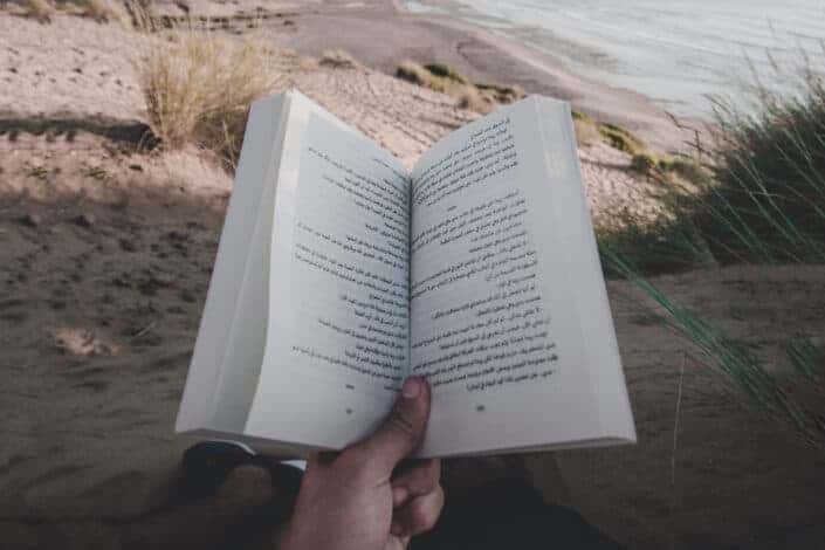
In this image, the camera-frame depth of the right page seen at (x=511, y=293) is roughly 25 inches.
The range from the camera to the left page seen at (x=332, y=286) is 26 inches.
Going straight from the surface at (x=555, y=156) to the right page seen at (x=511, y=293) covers 4 inches.
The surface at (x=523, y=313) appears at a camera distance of 25 inches.
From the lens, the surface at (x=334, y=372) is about 25 inches away.
